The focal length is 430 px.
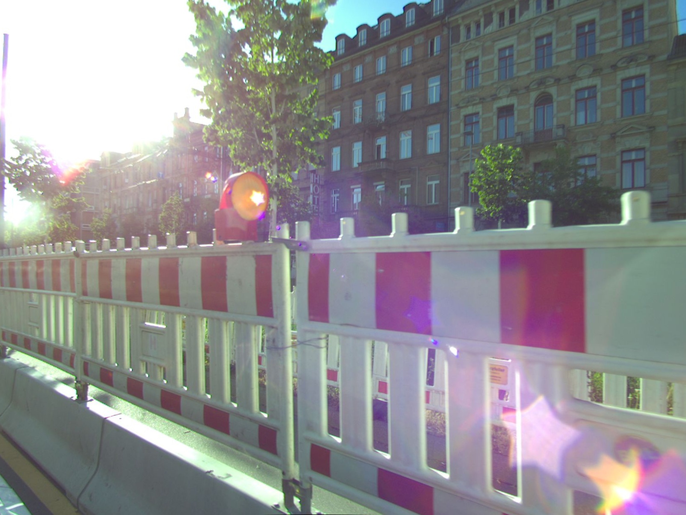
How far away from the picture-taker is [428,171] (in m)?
31.8

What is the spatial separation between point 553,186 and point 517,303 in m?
12.2

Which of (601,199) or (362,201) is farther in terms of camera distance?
(362,201)

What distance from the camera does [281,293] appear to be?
56.9 ft

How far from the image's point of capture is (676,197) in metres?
23.1

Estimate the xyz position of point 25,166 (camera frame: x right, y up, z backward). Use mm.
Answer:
(-9176, 2569, -11884)

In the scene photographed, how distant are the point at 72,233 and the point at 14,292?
4223cm

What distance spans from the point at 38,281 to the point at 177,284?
68.4 feet

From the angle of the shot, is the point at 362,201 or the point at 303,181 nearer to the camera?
the point at 362,201

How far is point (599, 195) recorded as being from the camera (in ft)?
67.2

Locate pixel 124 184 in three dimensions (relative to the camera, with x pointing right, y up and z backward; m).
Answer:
(-33.30, 10.81, -63.31)

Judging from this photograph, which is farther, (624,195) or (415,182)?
(415,182)

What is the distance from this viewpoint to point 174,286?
2311 cm

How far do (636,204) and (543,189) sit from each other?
6.46 m

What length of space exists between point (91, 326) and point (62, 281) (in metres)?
5.69

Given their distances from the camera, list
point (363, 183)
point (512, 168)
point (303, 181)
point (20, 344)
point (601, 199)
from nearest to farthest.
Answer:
1. point (20, 344)
2. point (512, 168)
3. point (601, 199)
4. point (363, 183)
5. point (303, 181)

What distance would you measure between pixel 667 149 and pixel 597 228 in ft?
22.2

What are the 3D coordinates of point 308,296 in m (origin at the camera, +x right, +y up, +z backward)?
(-1.38, -1.48, -16.77)

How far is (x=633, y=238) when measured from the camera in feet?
80.3

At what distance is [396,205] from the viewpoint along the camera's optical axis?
2830cm

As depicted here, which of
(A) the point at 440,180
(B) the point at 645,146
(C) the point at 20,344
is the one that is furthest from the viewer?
(A) the point at 440,180

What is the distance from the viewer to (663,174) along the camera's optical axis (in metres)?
23.5

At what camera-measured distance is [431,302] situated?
1359cm
